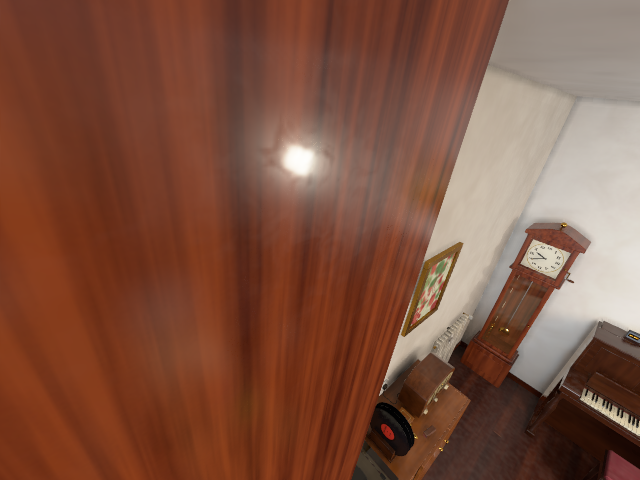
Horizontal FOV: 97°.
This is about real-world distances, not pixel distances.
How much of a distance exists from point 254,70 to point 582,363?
360.3 centimetres

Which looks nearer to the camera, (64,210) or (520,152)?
(64,210)

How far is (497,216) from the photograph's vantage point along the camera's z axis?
234.6 centimetres

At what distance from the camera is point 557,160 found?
8.612ft

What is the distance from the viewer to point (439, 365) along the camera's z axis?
216.2cm

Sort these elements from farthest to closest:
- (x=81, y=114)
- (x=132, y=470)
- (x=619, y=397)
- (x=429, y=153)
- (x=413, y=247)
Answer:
(x=619, y=397), (x=413, y=247), (x=429, y=153), (x=132, y=470), (x=81, y=114)

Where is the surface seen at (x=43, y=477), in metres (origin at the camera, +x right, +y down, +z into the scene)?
(-0.186, 0.160, 0.192)

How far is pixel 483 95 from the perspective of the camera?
1274 mm

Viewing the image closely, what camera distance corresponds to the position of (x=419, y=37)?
0.26m

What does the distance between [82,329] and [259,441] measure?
0.991 ft

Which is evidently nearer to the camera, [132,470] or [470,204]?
[132,470]

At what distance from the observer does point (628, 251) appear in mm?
2428

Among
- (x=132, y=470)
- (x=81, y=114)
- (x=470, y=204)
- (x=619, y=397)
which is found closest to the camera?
(x=81, y=114)

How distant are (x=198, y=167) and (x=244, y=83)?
0.06m

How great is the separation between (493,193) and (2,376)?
2.35 m

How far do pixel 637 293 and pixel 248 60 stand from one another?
3633 mm

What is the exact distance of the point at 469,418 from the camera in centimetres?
295.1

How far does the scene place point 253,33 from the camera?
0.16 meters

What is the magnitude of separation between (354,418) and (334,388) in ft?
0.70

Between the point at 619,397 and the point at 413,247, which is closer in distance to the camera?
the point at 413,247

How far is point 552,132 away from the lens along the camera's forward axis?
2.39 metres

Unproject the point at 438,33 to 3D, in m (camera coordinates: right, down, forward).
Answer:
(0.112, -0.195, 0.270)

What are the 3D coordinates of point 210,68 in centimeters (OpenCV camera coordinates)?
(-6.0, -9.4, 15.6)
